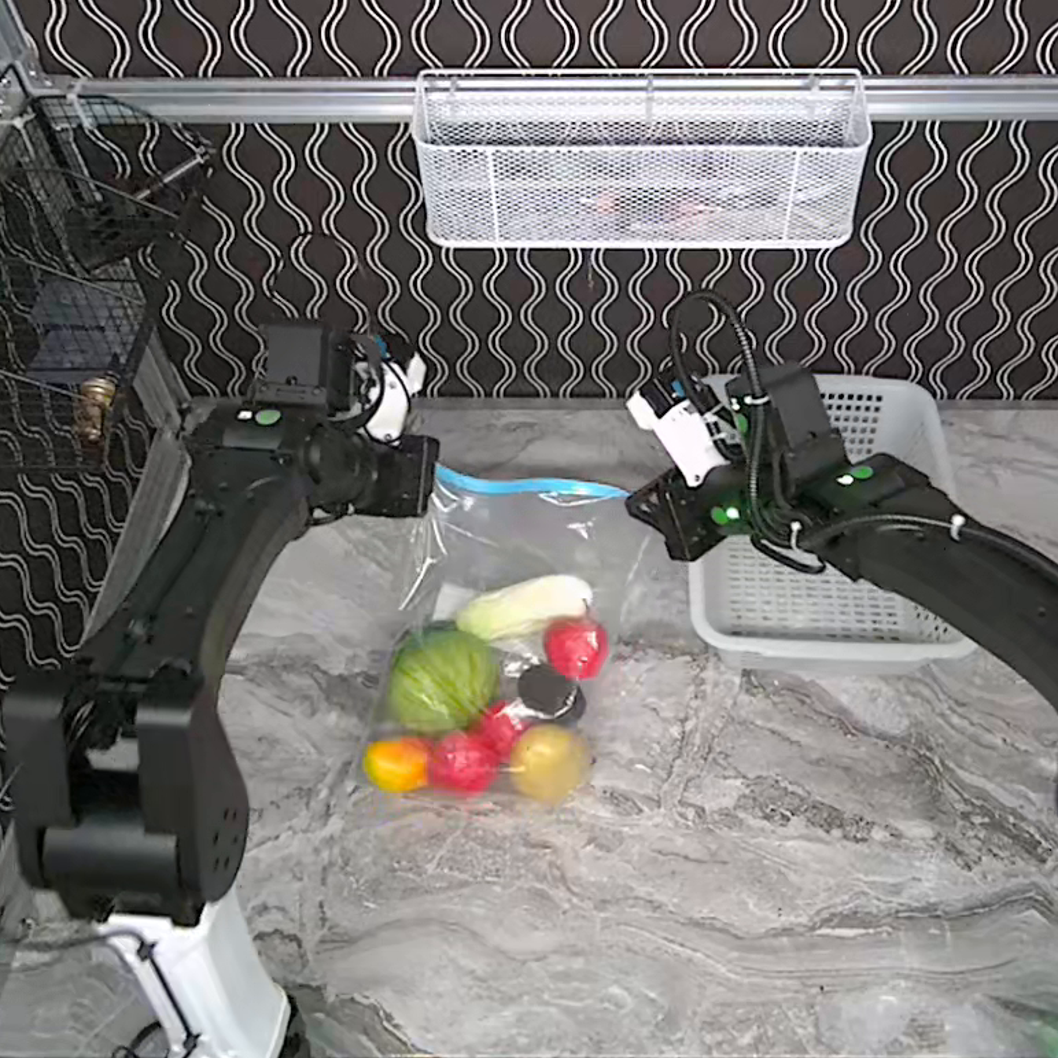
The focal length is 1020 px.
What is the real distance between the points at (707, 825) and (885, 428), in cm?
49.3
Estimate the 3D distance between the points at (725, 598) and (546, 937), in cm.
37.6
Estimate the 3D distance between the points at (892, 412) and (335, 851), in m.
0.720
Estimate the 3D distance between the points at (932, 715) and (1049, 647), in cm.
45.2
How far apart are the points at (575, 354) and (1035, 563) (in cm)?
73.5
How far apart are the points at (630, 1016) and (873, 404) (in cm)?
66.4
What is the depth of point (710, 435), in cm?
80.7
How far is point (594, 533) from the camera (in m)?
0.902
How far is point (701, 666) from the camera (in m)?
1.009
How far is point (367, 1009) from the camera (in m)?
0.815
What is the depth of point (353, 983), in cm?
83.0
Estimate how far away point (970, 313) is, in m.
1.169
